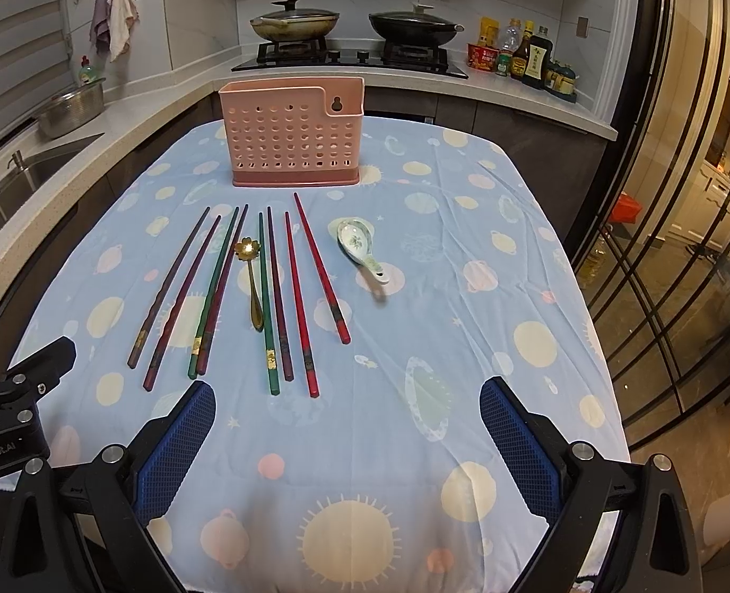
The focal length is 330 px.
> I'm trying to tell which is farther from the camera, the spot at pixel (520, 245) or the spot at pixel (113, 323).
spot at pixel (520, 245)
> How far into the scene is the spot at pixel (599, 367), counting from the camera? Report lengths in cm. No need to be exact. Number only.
28
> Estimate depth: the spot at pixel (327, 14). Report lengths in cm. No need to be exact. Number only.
82
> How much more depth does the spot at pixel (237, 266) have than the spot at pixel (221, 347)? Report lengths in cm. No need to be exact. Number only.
6
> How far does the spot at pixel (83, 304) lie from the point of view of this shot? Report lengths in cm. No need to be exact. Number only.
28
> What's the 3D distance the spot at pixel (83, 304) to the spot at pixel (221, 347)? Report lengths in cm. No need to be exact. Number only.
20
